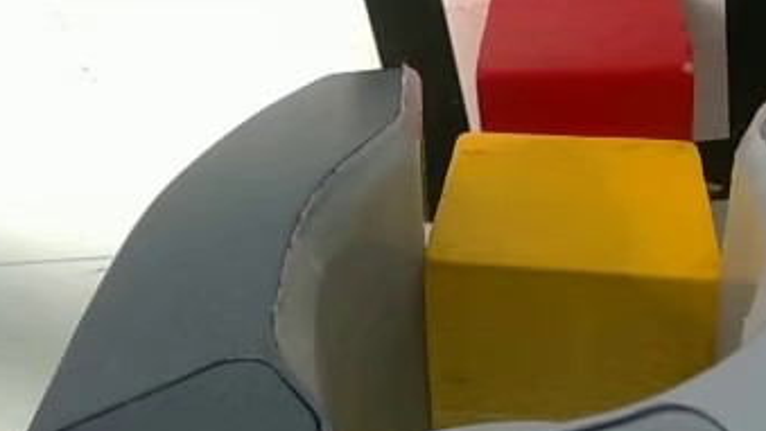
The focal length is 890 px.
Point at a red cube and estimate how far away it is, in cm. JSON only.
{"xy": [590, 57], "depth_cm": 16.7}
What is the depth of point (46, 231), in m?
0.264
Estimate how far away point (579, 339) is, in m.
0.116
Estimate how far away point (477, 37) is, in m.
0.206
